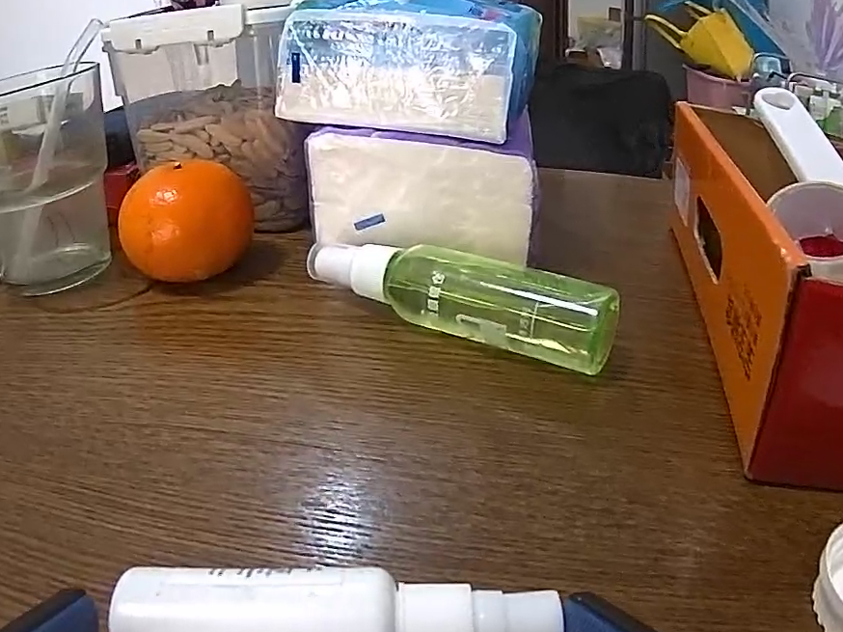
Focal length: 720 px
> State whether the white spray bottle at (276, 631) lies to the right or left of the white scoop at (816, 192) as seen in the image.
left
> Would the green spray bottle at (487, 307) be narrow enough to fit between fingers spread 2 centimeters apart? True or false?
false
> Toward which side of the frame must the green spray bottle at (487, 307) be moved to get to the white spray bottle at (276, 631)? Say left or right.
left
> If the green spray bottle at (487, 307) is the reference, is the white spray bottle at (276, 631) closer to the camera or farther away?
closer
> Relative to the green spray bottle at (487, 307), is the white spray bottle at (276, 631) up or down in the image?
down
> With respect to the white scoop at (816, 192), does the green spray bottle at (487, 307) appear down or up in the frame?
down
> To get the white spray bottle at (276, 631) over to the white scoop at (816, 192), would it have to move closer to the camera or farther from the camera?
farther
